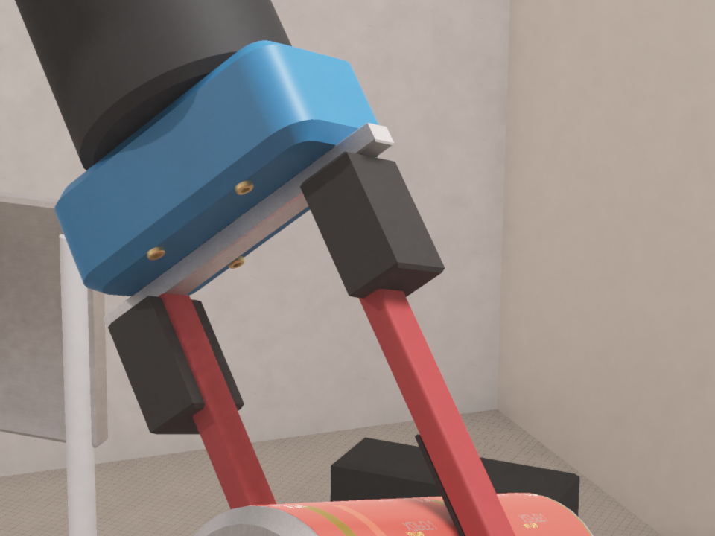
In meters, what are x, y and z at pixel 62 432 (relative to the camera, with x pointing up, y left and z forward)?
(-0.165, 0.295, 2.073)

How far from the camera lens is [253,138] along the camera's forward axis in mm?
538

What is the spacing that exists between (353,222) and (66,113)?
9.3 cm

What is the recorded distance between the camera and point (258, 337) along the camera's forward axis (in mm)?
3655

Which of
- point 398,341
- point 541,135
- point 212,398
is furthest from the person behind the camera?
point 541,135

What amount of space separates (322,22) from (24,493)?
0.943m

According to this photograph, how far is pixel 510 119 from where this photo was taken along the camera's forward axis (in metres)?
3.706

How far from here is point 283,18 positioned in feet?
11.510

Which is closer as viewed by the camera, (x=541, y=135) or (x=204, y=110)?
(x=204, y=110)

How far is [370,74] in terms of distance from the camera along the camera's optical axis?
141.63 inches

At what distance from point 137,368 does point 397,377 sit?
0.082m

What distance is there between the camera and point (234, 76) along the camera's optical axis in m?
0.543

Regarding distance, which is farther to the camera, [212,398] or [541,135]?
[541,135]

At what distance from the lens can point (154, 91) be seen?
0.551 metres

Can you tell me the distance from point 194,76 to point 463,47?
312.6cm

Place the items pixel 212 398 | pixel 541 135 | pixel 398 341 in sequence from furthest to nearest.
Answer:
1. pixel 541 135
2. pixel 212 398
3. pixel 398 341

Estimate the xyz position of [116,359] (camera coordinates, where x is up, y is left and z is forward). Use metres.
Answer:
(-0.158, 0.415, 3.564)

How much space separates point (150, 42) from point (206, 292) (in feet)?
10.006

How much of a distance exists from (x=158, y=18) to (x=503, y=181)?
321.8cm

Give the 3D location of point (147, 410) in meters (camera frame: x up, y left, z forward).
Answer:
(-0.039, 0.058, 0.568)

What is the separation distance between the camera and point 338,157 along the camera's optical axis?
53.8 cm

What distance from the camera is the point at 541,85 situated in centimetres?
358.1

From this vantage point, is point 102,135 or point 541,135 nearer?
point 102,135
